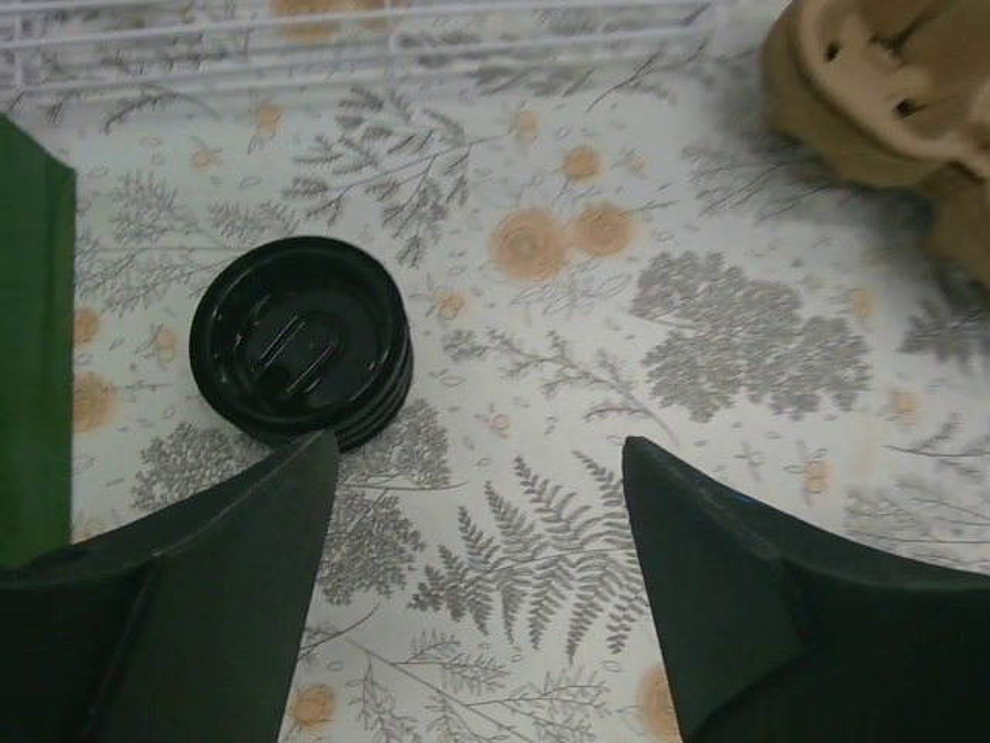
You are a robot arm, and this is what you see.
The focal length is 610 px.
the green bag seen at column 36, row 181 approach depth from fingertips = 0.170 m.
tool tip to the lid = 0.145 m.
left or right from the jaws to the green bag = Left.
